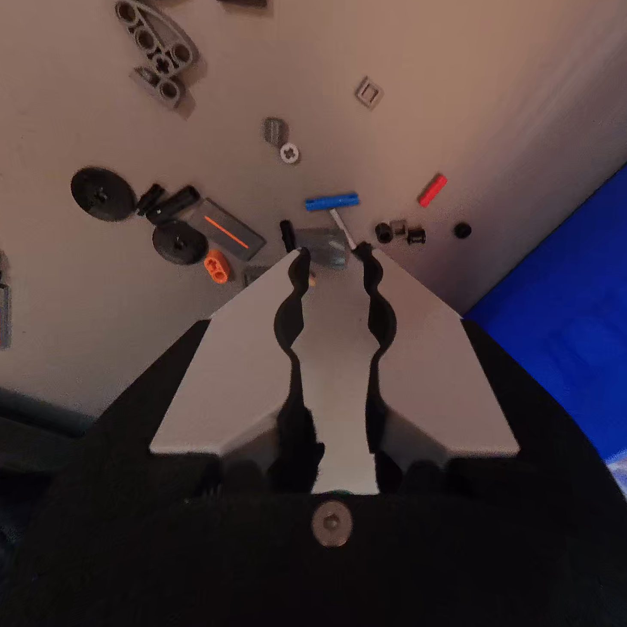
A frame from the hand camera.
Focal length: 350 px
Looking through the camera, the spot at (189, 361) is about 84 mm away.
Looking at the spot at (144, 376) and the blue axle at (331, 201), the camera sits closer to the spot at (144, 376).
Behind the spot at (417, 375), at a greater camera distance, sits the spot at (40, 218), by 83 mm.
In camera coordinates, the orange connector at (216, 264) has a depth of 172 mm.
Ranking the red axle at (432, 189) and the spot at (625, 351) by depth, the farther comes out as the red axle at (432, 189).
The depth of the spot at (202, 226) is 160 mm.
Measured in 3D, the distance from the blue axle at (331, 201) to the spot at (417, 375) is 97 mm.
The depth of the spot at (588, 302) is 134 mm.
